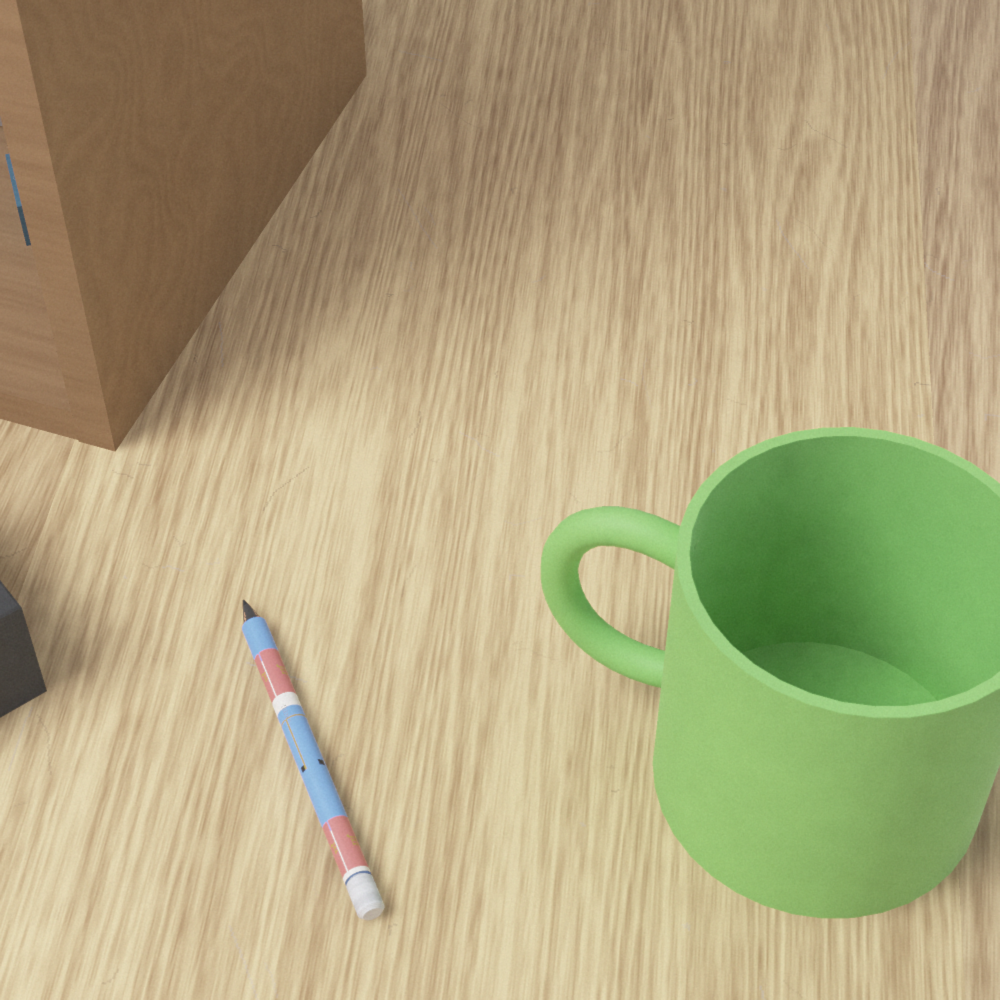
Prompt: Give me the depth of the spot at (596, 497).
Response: Looks like 563 mm.

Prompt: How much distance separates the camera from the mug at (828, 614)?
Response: The depth is 513 mm.

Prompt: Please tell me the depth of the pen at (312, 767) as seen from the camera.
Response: I'd say 492 mm.

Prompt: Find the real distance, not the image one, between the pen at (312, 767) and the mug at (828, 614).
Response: roughly 145 mm

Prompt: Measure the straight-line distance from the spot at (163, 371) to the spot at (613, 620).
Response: Best guess: 168 mm.

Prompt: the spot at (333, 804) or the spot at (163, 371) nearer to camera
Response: The closer one is the spot at (333, 804).

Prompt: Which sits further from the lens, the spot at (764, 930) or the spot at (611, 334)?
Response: The spot at (611, 334) is further.

